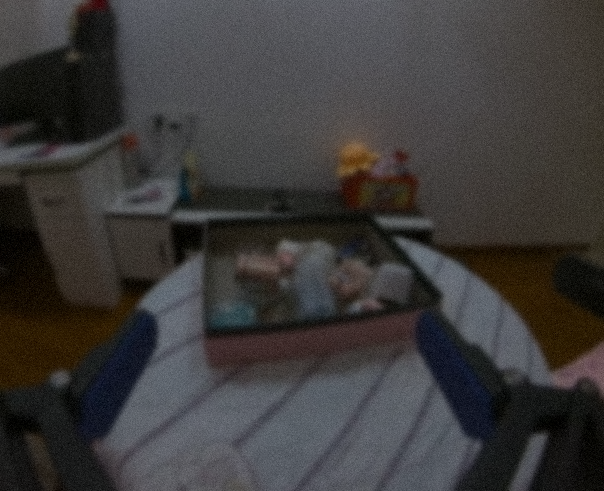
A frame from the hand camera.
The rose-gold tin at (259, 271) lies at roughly 36.4 cm from the camera.
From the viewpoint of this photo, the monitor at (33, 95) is 98.3 cm away.
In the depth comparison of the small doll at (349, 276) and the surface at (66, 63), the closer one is the small doll at (349, 276).
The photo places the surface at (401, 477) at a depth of 21.1 cm.
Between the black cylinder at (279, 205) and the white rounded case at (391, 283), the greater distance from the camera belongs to the black cylinder.
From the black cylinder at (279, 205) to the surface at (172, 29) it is 98.4 cm.
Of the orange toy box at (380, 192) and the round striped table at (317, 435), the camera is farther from the orange toy box.
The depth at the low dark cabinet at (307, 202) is 145.5 cm.
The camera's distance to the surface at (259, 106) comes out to 135.2 cm.
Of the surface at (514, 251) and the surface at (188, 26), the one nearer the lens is the surface at (188, 26).
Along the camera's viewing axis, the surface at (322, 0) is 111.3 cm out.
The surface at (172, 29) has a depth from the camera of 110.3 cm.
